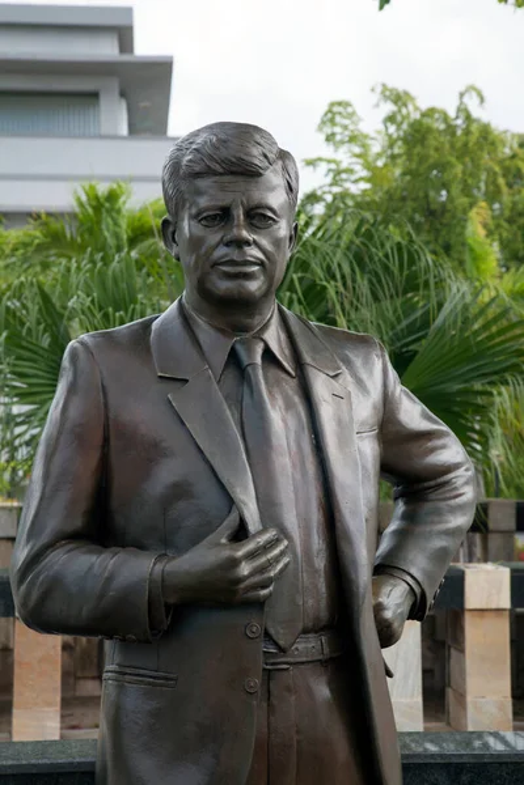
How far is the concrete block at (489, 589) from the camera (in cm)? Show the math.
Edge pixels: (464, 586), (510, 586)
Actual size ≈ 24.0 cm
Apparent size = 510 - 464 = 46 px
Focal length ≈ 1120 px
Depth = focal length · actual size / apparent size = 1120 · 24.0 / 46 = 584.3 cm
